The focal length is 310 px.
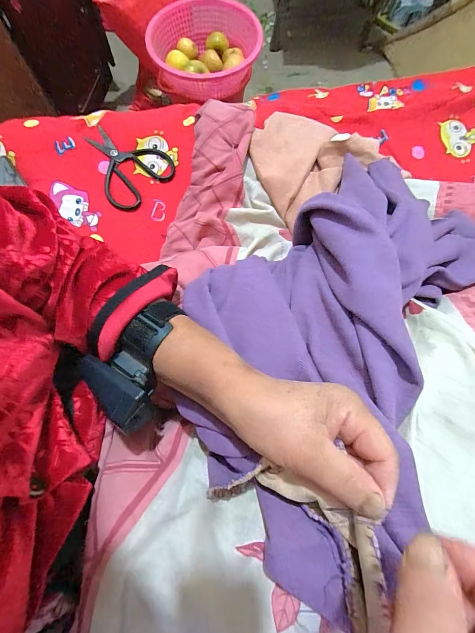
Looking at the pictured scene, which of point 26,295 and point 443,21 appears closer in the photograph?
point 26,295

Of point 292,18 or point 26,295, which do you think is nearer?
point 26,295

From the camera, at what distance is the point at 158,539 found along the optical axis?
8.99 inches

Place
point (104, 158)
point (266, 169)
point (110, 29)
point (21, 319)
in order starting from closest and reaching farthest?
point (21, 319)
point (266, 169)
point (104, 158)
point (110, 29)

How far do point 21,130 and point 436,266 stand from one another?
665mm

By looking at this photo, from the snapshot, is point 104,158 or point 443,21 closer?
point 104,158

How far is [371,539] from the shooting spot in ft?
0.608

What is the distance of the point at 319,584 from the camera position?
0.207 metres

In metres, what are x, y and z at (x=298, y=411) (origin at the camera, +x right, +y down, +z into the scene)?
(0.036, 0.056, 0.193)

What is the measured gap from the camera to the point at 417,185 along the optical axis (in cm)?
46.8

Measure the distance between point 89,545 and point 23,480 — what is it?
80 mm

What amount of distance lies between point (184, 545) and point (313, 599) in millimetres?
87

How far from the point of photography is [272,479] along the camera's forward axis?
0.216 meters

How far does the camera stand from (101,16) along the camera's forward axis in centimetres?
88.6

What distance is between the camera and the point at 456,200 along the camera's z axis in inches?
17.50

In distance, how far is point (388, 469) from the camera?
191mm

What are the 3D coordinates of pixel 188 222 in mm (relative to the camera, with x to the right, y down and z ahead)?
(-74, -143, 456)

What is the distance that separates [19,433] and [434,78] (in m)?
0.838

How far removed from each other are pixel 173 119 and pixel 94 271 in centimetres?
43.5

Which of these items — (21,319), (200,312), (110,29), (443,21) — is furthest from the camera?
(443,21)

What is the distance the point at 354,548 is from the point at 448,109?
2.330 ft

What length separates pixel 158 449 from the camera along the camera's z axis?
294 mm

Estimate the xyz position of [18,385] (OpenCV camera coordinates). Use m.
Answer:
(-0.149, 0.046, 0.209)
